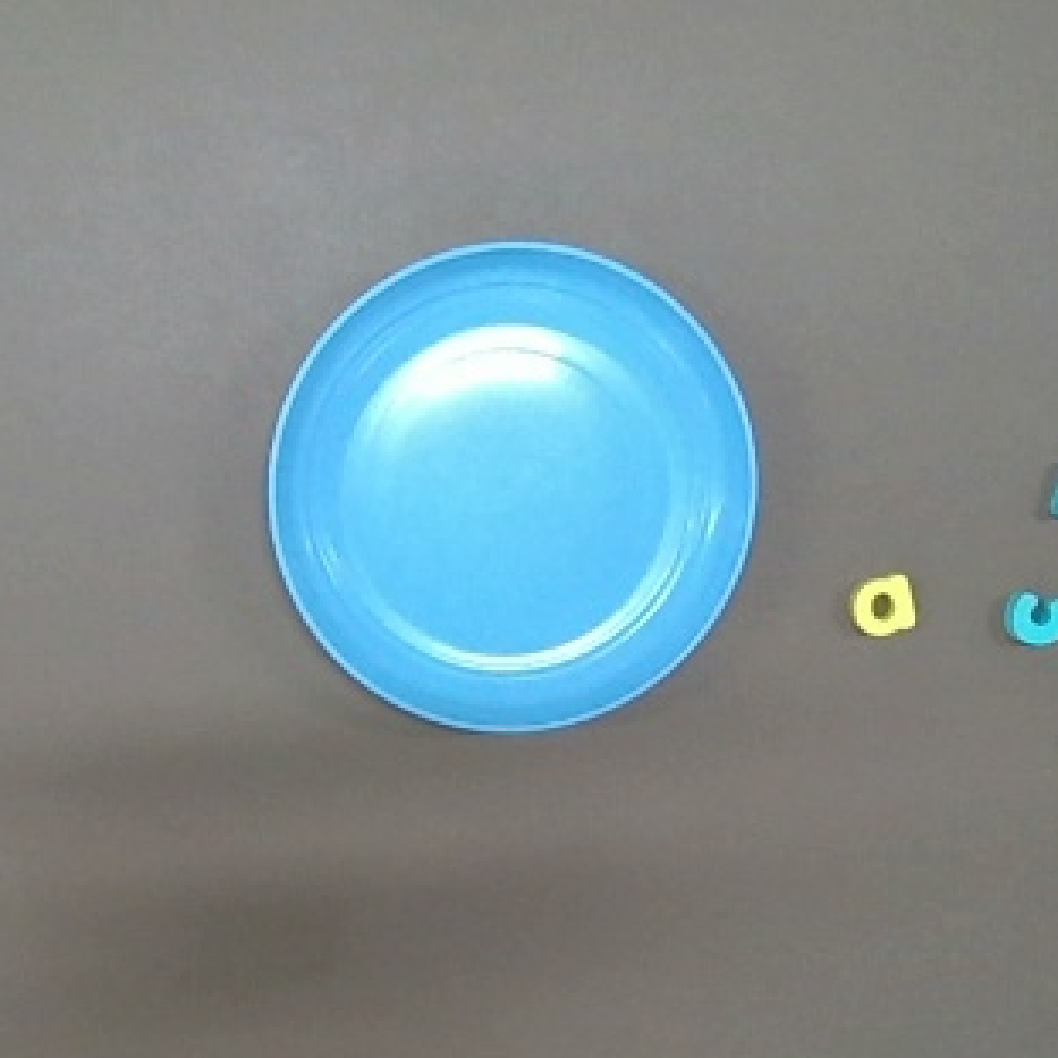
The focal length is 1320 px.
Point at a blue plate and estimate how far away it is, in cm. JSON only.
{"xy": [508, 484], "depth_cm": 54.8}
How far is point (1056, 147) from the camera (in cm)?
53.7
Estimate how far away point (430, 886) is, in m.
0.583
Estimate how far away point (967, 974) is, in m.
0.592
